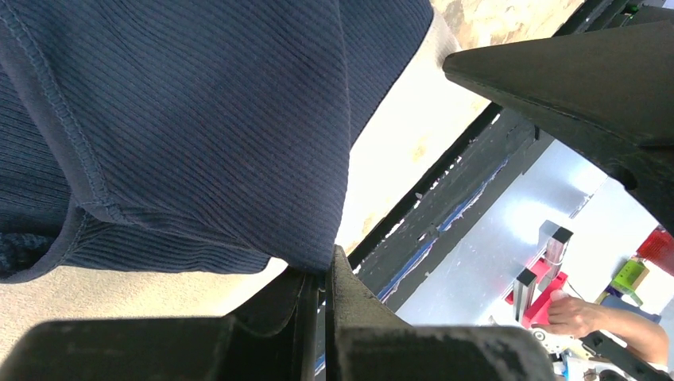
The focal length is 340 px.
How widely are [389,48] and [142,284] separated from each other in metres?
0.137

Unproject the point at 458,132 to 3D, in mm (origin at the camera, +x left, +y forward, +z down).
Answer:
(-82, 241, -42)

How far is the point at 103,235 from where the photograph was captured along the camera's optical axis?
0.111 metres

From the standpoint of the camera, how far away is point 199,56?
93 millimetres

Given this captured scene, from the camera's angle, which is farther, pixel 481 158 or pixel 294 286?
pixel 481 158

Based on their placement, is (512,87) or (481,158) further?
(481,158)

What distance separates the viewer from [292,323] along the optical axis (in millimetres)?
67

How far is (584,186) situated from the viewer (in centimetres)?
63.1

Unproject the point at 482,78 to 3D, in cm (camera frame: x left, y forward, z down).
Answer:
(-5.3, 12.8, -4.3)

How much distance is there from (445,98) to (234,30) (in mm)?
148

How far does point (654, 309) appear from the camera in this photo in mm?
1952

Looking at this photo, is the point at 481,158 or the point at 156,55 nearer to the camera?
the point at 156,55

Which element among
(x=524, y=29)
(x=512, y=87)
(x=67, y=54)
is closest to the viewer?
(x=67, y=54)

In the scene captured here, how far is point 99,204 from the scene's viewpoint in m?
0.094

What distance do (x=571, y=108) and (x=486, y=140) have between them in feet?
0.564

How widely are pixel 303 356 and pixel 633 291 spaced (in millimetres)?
2652

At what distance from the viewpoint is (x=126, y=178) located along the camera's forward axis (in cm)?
9.3

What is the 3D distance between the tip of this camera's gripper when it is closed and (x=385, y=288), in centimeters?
15.7

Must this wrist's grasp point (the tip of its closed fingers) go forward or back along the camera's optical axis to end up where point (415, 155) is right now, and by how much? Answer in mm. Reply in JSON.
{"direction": "forward", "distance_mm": 73}

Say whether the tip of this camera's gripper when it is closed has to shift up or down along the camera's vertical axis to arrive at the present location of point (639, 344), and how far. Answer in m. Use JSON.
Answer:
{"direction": "down", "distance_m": 0.368}

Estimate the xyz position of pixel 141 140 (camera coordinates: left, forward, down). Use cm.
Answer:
(5.4, 9.3, -1.4)

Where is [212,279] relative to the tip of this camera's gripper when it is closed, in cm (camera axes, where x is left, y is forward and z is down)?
(5.4, 1.5, 1.7)

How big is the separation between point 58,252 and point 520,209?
1.469 ft

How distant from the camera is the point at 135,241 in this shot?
118 millimetres

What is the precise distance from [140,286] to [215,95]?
9.1 cm

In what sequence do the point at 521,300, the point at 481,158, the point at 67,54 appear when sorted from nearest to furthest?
the point at 67,54 → the point at 481,158 → the point at 521,300

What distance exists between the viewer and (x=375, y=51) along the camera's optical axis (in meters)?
0.129
